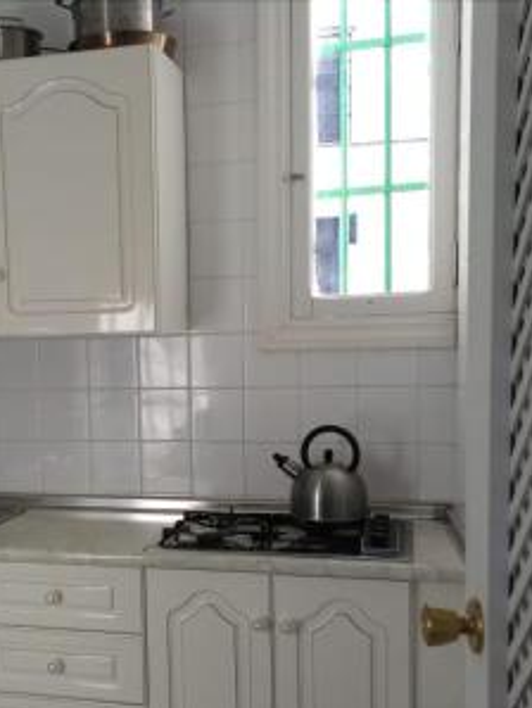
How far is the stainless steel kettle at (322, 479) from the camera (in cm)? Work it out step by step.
Edge pixels: (320, 424), (320, 525)
Actual size ≈ 24.1 cm
Size in pixels = 525 − 424 = 101 px
Focal length ≈ 930 px
Depth = focal length × actual size / size in pixels = 930 × 24.1 / 101 = 221.9 cm
